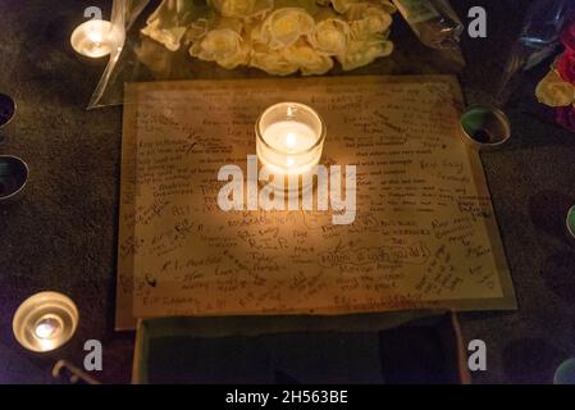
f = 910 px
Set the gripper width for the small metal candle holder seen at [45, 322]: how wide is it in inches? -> 1.5 inches
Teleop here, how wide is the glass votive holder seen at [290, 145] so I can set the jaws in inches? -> 1.9 inches
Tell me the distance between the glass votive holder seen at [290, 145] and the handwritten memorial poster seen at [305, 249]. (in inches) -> 3.0 inches
